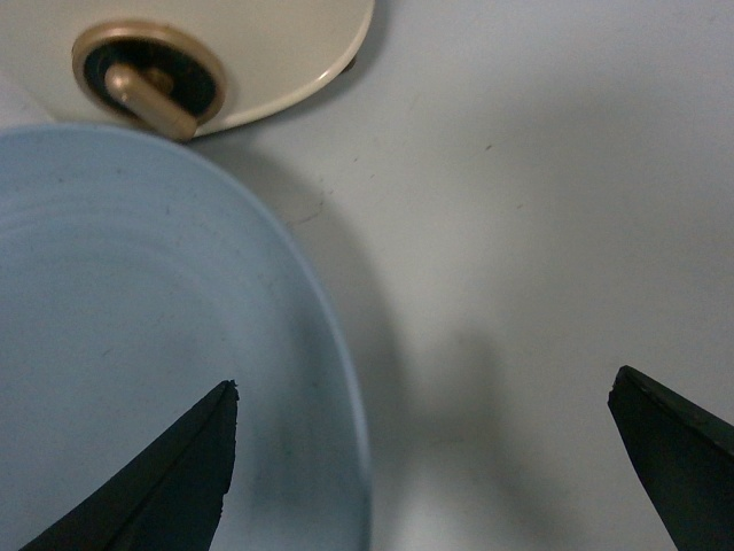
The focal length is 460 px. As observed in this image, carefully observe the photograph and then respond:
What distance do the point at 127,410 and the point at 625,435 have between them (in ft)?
0.443

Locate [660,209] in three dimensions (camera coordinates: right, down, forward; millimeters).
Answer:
(91, -22, 141)

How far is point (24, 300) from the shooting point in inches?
6.17

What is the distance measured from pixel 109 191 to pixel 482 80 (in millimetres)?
137

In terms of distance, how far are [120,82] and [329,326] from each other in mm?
81

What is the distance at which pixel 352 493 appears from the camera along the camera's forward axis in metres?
0.108

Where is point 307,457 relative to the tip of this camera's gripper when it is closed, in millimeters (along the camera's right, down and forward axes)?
(-24, 25, 21)

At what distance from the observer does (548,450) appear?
4.94 inches

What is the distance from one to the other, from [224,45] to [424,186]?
7.3 centimetres

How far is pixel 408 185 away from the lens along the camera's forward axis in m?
0.155

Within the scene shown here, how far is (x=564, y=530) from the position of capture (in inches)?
4.69

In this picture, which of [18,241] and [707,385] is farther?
[18,241]

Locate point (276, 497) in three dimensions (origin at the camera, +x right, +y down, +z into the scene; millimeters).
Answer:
(-24, 58, 123)

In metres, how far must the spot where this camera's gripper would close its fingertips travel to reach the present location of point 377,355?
0.039

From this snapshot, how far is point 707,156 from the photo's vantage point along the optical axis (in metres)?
0.144

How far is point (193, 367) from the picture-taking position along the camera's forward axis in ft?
0.458

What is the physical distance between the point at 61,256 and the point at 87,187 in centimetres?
2.6

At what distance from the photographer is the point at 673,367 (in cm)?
12.8

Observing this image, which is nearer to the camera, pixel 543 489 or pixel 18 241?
pixel 543 489

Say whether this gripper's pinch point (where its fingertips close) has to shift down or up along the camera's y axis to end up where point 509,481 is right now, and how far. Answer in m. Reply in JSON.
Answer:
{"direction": "down", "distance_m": 0.032}

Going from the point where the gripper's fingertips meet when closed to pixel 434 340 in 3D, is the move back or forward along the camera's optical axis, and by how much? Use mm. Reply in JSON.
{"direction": "forward", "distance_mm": 38}

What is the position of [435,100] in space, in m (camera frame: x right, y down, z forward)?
(0.024, -0.065, 0.164)

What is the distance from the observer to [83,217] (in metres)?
0.160

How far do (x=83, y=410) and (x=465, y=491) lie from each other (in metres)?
0.118

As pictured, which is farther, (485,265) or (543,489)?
(485,265)
